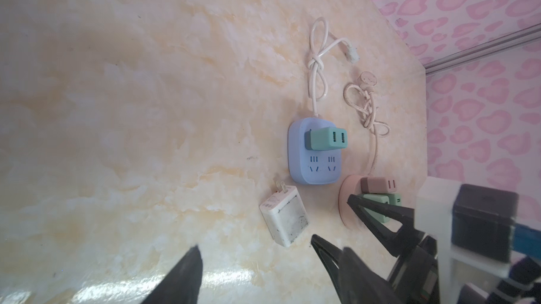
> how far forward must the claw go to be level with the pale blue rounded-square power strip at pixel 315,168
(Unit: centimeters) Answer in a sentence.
In the gripper's forward direction, the gap from the tips to the pale blue rounded-square power strip measures 19.7 cm.
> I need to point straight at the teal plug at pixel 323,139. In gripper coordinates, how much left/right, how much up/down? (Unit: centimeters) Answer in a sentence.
The in-plane displacement from the gripper axis to the teal plug at pixel 323,139 amounts to 7.1 cm right and 2.7 cm down.
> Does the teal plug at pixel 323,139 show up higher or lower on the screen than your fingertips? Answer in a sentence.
The teal plug at pixel 323,139 is higher in the picture.
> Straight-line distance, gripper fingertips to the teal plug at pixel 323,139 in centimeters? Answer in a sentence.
The straight-line distance between the gripper tips and the teal plug at pixel 323,139 is 19.6 cm.
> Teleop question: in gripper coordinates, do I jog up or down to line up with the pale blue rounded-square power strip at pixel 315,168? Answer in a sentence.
To aim directly at the pale blue rounded-square power strip at pixel 315,168, the end effector must shift, in its own frame, down.
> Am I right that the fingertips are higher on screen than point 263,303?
Yes.
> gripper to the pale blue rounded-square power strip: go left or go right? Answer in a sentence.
With the gripper as reference, the pale blue rounded-square power strip sits to the right.
